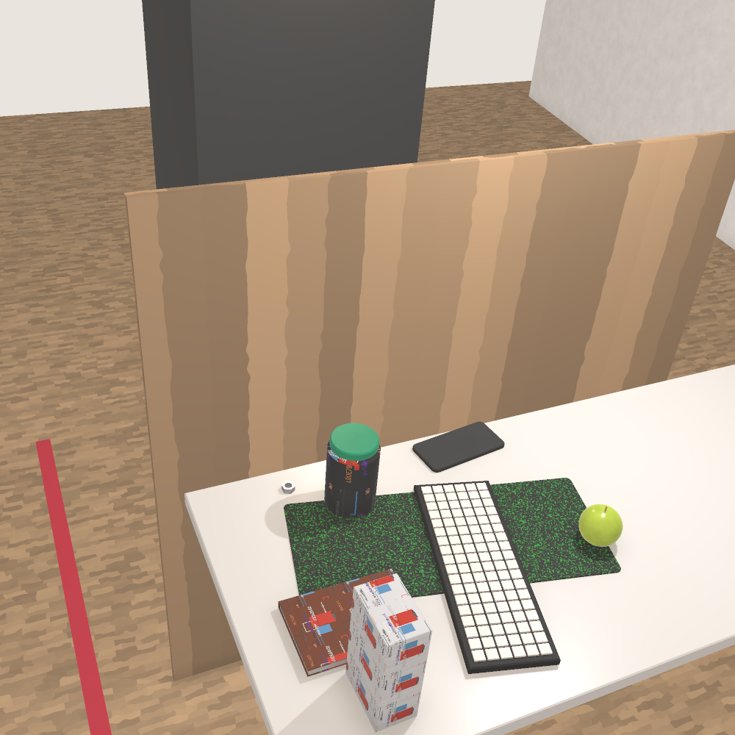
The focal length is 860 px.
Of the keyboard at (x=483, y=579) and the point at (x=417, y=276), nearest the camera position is the keyboard at (x=483, y=579).
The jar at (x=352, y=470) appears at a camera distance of 4.3 ft.
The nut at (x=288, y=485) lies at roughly 4.7 ft from the camera.
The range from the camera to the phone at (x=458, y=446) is 5.0 ft.
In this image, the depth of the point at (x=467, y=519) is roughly 4.5 ft.
